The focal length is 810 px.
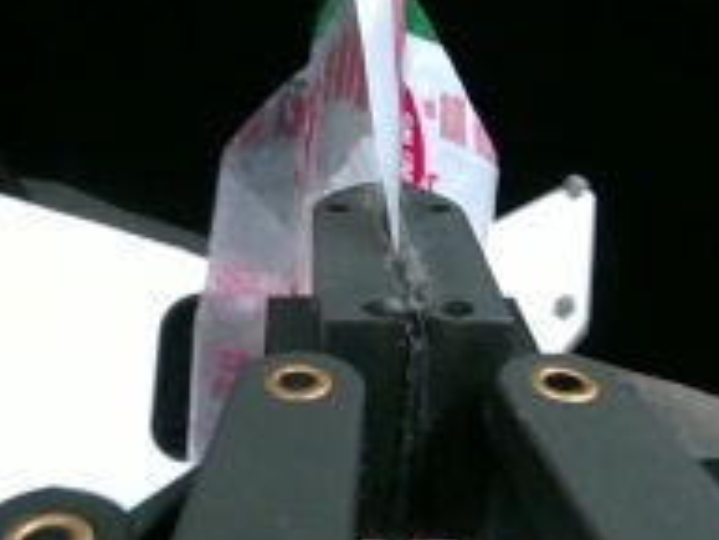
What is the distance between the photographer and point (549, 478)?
6.5cm

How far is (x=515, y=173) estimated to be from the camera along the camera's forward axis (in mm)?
1384

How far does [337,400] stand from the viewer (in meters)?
0.071

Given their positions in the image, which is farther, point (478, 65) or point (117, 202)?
point (117, 202)

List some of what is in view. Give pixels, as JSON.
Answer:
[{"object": "thin film", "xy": [378, 35]}]

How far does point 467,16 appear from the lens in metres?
1.282

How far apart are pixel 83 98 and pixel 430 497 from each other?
1650 millimetres

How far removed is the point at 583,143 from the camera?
1325 mm

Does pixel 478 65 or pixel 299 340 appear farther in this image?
pixel 478 65

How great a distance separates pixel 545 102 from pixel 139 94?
0.775 meters

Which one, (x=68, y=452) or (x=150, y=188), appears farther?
(x=150, y=188)

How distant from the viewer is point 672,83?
1243 millimetres

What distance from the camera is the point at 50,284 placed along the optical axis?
23.17 inches

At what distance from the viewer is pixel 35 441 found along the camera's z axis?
0.460 metres

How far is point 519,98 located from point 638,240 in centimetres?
31.1

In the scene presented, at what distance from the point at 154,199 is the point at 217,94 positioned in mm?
295

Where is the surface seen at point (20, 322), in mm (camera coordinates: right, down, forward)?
(-233, 36, 546)

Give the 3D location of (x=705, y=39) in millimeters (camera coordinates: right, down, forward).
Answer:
(511, -343, 1200)
